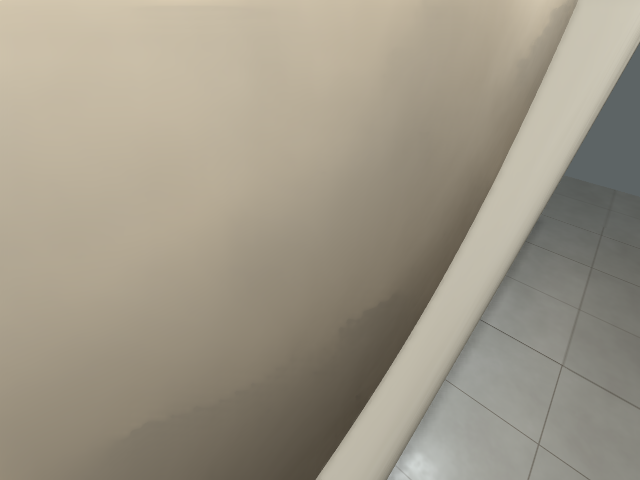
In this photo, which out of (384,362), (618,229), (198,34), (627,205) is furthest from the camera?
(627,205)

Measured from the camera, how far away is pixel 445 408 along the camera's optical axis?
42.54 inches

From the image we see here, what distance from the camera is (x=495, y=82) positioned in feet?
1.45

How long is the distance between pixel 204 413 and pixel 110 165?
210 millimetres

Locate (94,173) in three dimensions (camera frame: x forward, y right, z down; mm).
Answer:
(115, -85, -25)

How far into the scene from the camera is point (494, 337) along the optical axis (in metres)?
1.30

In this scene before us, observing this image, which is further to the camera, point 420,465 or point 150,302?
point 420,465

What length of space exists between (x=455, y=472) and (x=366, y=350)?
718mm

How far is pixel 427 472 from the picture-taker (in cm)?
94.0

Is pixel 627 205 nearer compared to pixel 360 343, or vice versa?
pixel 360 343

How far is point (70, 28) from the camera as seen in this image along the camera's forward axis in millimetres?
94

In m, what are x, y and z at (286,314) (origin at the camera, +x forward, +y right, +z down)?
(0.275, -0.030, 0.067)

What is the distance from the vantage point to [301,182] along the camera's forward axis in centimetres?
21.0

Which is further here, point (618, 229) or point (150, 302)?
point (618, 229)

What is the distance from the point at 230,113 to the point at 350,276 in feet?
0.79

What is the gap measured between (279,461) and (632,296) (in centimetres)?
186.0

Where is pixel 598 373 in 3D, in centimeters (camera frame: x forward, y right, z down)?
(117.8, 107.5, 51.5)

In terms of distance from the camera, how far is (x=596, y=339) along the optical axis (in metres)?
1.29

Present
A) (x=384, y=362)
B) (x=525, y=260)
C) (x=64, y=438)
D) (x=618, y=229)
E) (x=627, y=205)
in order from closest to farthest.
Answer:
(x=64, y=438) → (x=384, y=362) → (x=525, y=260) → (x=618, y=229) → (x=627, y=205)

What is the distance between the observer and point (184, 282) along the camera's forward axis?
17.1 cm

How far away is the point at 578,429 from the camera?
103.0cm

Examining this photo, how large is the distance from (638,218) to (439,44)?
2.55 m

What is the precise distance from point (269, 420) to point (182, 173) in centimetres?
32.2
